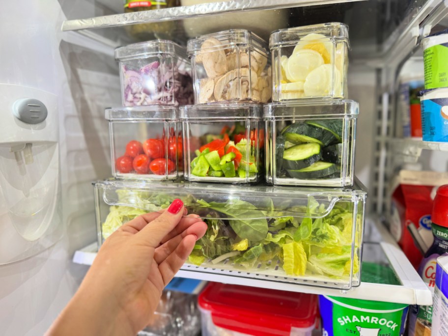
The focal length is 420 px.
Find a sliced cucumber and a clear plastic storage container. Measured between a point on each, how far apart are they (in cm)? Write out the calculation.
Sliced cucumber: at (309, 134), depth: about 49.6 cm
Clear plastic storage container: at (255, 227), depth: about 50.3 cm
Difference in the image plane: about 12.7 cm
Depth difference = 50.3 - 49.6 = 0.7 cm
Straight-line distance = sqrt(difference in the image plane^2 + depth difference^2) = sqrt(12.7^2 + 0.7^2) = 12.7 cm
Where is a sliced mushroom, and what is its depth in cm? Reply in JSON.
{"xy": [213, 58], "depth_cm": 52.1}
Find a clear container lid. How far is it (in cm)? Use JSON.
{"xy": [231, 196], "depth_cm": 50.8}
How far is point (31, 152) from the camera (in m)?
0.525
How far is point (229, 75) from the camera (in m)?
0.514
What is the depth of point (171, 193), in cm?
53.5
